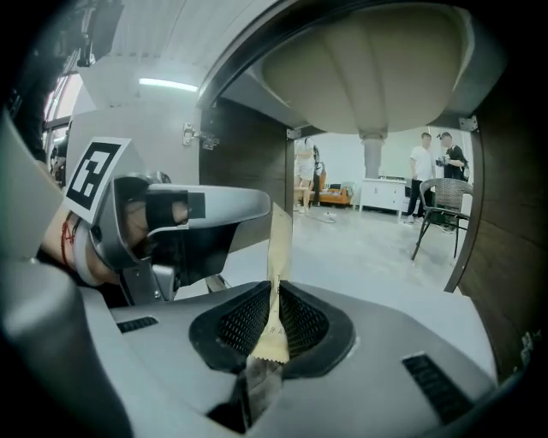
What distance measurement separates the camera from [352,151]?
3.039 meters

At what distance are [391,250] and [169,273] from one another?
4.380 ft

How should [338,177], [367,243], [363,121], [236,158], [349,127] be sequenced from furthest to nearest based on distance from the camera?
1. [338,177]
2. [367,243]
3. [236,158]
4. [349,127]
5. [363,121]

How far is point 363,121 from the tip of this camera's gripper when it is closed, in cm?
33.3

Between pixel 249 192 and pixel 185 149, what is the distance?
298 millimetres

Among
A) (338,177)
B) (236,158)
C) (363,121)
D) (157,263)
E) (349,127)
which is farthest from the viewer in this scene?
(338,177)

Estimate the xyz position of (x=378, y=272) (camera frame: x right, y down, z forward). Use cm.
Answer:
(61.3, 31.4, 60.7)

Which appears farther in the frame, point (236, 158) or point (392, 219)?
point (392, 219)

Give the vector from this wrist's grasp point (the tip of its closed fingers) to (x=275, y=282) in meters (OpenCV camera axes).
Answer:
(0.007, 0.003, 0.000)

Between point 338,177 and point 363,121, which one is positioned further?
point 338,177

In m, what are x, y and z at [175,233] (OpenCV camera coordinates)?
(-0.080, 0.012, 0.090)

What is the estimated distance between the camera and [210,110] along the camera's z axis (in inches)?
11.48

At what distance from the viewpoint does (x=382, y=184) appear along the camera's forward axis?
2.349 metres

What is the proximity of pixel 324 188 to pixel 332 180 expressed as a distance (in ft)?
1.233

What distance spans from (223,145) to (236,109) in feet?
0.485

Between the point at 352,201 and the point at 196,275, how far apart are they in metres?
3.807

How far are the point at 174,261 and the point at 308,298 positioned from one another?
11.4cm

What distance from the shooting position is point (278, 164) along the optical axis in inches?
21.21

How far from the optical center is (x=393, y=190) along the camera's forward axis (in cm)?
220.5

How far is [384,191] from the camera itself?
233.8 centimetres

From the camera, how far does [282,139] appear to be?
53.0cm

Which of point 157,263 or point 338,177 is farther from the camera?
point 338,177

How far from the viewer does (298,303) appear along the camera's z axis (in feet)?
0.258

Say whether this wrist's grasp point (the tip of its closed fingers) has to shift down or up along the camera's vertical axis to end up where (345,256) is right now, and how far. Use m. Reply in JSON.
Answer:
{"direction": "down", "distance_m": 0.208}

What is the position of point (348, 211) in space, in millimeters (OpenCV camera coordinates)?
(1660, -168, 2660)

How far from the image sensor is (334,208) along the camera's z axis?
10.296ft

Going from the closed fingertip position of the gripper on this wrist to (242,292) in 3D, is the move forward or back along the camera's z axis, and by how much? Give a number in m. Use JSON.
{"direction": "back", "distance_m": 0.023}
